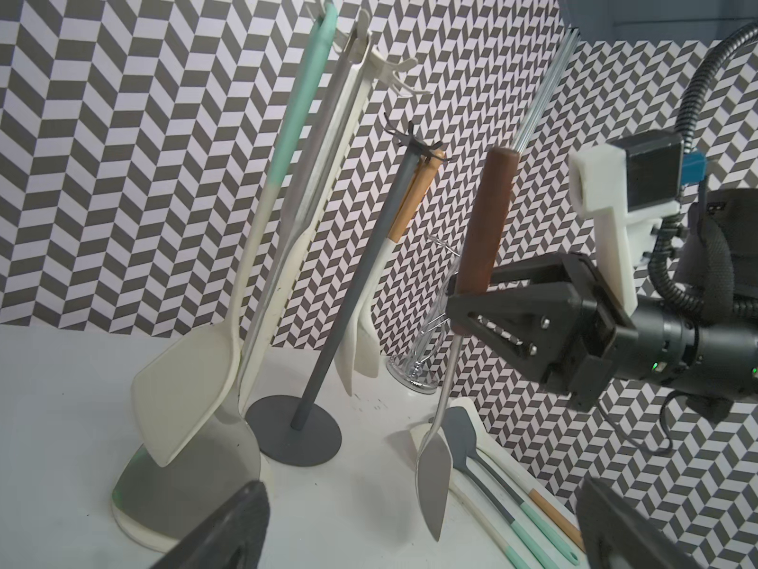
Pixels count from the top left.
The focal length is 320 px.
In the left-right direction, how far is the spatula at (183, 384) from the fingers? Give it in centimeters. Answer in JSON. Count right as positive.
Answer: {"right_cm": -18.0}
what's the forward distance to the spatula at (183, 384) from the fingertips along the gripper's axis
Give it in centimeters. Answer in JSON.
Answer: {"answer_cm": 13.8}
